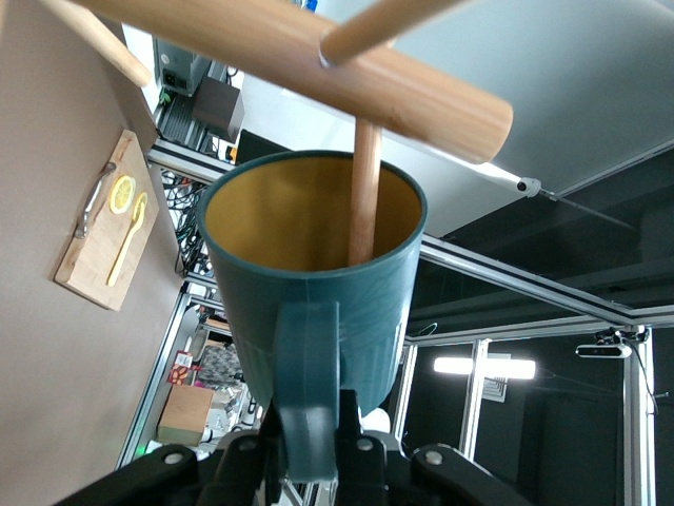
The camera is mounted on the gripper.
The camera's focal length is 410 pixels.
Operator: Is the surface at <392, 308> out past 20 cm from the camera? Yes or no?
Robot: no
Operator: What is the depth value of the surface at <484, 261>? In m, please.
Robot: The surface at <484, 261> sits about 0.923 m away.
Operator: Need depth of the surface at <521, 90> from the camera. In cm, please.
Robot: It's 251.2 cm away.
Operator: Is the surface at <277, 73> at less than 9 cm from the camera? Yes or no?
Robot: no
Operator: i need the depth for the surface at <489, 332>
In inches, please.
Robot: The surface at <489, 332> sits about 59.1 in away.
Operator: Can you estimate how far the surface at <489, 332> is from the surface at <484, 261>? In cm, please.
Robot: 67.2 cm
